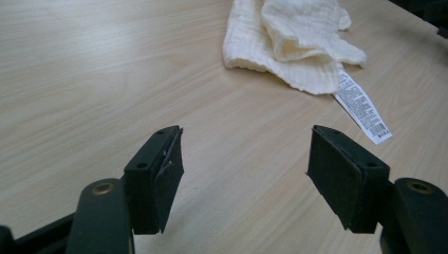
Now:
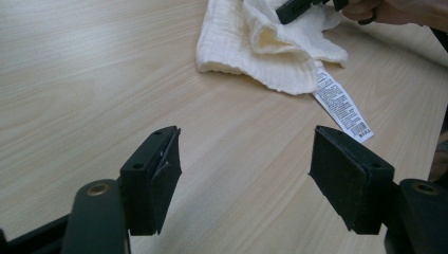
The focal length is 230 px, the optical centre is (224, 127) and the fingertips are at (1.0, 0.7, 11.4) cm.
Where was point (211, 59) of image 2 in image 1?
[239, 56]
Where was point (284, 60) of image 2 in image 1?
[307, 61]
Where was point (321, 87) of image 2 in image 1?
[341, 88]
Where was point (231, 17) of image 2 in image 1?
[257, 16]
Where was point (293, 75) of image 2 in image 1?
[314, 76]
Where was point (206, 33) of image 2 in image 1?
[233, 30]
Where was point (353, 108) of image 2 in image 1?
[372, 109]
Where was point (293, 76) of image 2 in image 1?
[314, 77]
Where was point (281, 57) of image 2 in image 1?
[304, 58]
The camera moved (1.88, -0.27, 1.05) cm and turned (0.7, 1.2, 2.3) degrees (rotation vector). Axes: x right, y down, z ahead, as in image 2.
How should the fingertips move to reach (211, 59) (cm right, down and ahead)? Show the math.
In image 1: (239, 56)
Lens distortion: small
Without the rotation = (239, 56) rotated by (-0.7, -1.2, -2.3) degrees = (231, 59)
Disparity in x = 231 - 211 = 20 px
Pixels from centre = 231 - 224 = 7 px
Depth = (focal length · move right - pixels from centre · move ahead) / disparity = (230 · 1.88 - 7 · 1.05) / 20 = (432.4 - 7.35) / 20 = 425.05 / 20 = 21.3 cm
Right of the camera = (x - centre x) · depth / focal length = (211 - 224) · 21.3 / 230 = -1.2 cm
Down from the camera = (y - centre y) · depth / focal length = (59 - 127) · 21.3 / 230 = -6.3 cm
Offset = (right, down, depth) - fingertips = (-1.2, -6.3, 21.3) - (1.0, 0.7, 11.4) = (-2.2, -7.0, 9.9) cm
Is that point where the fingertips would close? no
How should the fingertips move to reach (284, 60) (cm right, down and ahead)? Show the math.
In image 1: (307, 61)
Lens distortion: small
Without the rotation = (307, 61) rotated by (-0.7, -1.2, -2.3) degrees = (299, 61)
Disparity in x = 299 - 284 = 15 px
Pixels from centre = 299 - 224 = 75 px
Depth = (focal length · move right - pixels from centre · move ahead) / disparity = (230 · 1.88 - 75 · 1.05) / 15 = (432.4 - 78.75) / 15 = 353.65 / 15 = 23.6 cm
Right of the camera = (x - centre x) · depth / focal length = (284 - 224) · 23.6 / 230 = 6.2 cm
Down from the camera = (y - centre y) · depth / focal length = (60 - 127) · 23.6 / 230 = -6.9 cm
Offset = (right, down, depth) - fingertips = (6.2, -6.9, 23.6) - (1.0, 0.7, 11.4) = (5.2, -7.6, 12.2) cm
Is that point where the fingertips would close? no
